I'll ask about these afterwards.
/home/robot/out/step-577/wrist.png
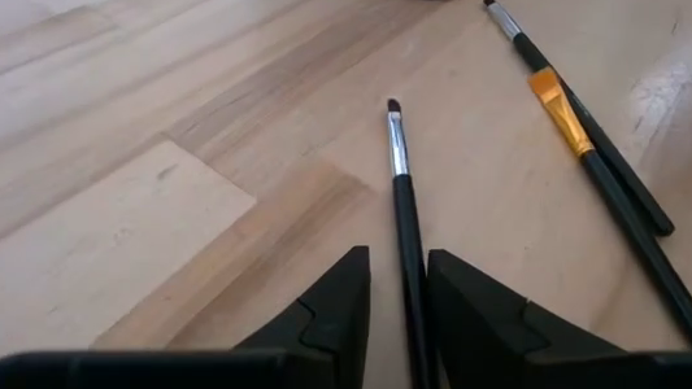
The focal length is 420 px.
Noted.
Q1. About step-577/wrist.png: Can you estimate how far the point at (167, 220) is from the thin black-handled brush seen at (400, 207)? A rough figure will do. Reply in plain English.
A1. Taking depth into account, the thin black-handled brush seen at (400, 207) and the point at (167, 220) are 53 mm apart.

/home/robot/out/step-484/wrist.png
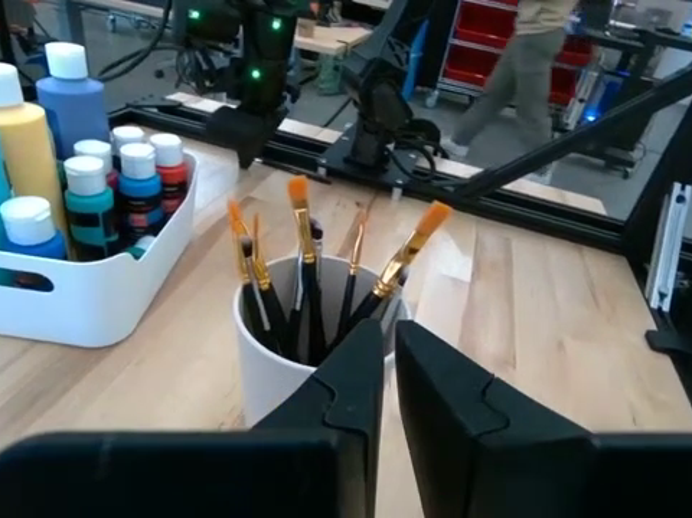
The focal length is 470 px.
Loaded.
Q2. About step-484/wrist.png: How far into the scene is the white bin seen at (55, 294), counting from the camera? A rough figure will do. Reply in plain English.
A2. The photo places the white bin seen at (55, 294) at a depth of 305 mm.

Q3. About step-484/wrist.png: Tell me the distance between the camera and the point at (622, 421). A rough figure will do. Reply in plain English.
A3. The depth of the point at (622, 421) is 362 mm.

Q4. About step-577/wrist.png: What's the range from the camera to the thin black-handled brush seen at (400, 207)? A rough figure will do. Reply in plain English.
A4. Along the camera's viewing axis, the thin black-handled brush seen at (400, 207) is 96 mm out.

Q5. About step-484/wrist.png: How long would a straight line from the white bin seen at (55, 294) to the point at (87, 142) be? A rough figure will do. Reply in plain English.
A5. The segment joining the white bin seen at (55, 294) and the point at (87, 142) has a length of 142 mm.

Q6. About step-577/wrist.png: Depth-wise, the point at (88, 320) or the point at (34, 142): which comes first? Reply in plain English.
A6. Of the point at (88, 320) and the point at (34, 142), the one in front from the camera's view is the point at (88, 320).

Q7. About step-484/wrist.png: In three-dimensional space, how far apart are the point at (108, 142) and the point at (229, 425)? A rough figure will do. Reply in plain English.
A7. As the crow flies, the point at (108, 142) to the point at (229, 425) is 273 mm.

